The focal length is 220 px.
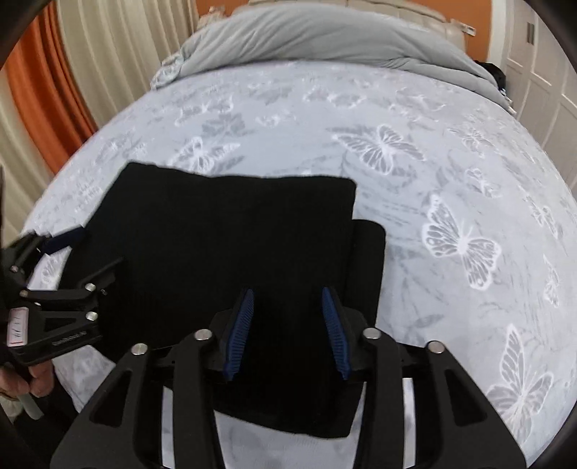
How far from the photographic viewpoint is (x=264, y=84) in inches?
19.39

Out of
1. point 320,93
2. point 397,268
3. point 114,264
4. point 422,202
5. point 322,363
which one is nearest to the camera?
point 322,363

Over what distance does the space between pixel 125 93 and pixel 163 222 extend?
171.4cm

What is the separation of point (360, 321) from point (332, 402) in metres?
0.067

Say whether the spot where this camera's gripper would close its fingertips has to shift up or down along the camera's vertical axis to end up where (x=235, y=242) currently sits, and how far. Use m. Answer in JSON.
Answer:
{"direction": "up", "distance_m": 0.031}

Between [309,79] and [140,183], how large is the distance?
51.2cm

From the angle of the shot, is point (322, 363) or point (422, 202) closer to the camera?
point (322, 363)

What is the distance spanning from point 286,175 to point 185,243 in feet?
0.486

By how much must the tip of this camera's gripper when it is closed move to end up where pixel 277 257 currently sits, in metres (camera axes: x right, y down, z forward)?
(-0.007, -0.022, 0.010)

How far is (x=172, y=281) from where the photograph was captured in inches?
5.57

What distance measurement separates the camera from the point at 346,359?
0.066 meters

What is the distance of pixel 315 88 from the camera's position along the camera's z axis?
1.452 ft

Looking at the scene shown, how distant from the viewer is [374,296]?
139 mm

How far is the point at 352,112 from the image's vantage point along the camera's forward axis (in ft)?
1.157

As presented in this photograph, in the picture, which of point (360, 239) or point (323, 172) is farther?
point (323, 172)

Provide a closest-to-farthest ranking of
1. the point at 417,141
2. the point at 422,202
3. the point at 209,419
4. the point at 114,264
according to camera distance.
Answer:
the point at 209,419 < the point at 114,264 < the point at 422,202 < the point at 417,141

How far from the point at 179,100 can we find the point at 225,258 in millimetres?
613

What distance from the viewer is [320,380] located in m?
0.109

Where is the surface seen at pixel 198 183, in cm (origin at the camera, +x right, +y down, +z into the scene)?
(-8.0, -4.5, 18.5)

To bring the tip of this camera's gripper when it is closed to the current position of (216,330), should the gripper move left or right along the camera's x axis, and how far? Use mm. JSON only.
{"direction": "left", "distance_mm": 29}

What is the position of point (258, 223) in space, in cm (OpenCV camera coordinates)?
(-2.0, -0.8, 15.2)

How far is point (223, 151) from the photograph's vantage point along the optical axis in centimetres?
30.2

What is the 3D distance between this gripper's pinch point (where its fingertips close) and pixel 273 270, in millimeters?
19

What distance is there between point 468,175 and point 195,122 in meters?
0.498

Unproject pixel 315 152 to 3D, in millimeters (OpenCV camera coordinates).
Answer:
(36, -109, 279)

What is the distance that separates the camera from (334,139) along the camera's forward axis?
0.297m

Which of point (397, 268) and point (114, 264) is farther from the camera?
point (397, 268)
